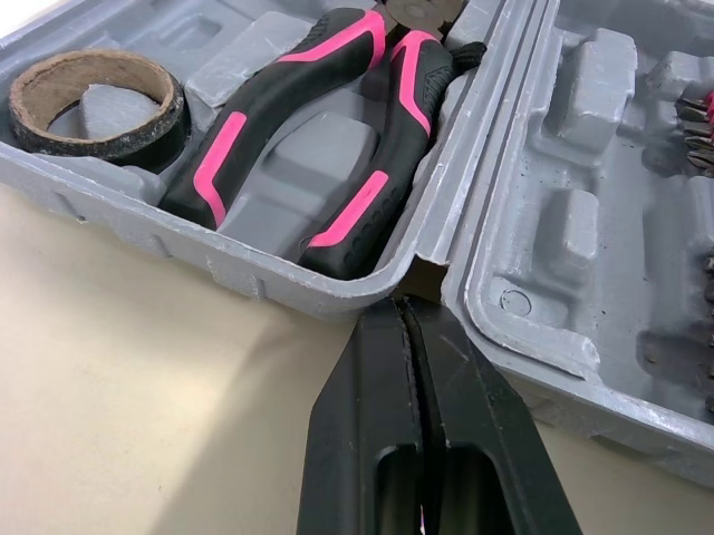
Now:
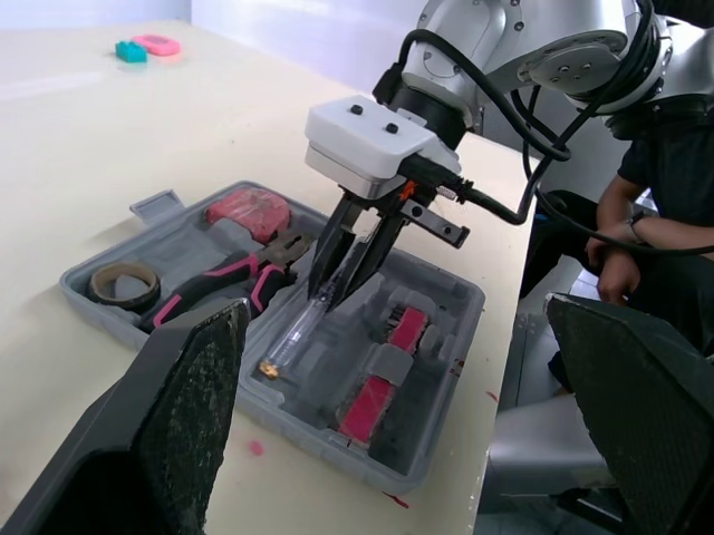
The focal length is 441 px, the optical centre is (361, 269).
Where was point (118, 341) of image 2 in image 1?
[119, 244]
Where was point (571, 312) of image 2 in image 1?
on the gripper
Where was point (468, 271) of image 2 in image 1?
out of view
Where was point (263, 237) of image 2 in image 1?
out of view
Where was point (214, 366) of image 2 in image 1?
on the gripper
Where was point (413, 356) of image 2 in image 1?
out of view
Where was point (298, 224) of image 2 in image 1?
out of view
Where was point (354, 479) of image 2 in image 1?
out of view
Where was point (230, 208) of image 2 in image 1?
out of view
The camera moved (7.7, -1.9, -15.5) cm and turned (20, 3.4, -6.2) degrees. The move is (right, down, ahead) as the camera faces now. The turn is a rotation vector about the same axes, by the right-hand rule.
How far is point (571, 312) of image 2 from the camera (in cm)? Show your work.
Match in image 1: it moves with the camera, so can't triangulate
Estimated depth ≈ 9.4 cm
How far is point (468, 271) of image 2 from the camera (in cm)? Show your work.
Match in image 1: out of view, so can't triangulate
Estimated depth ≈ 39.6 cm
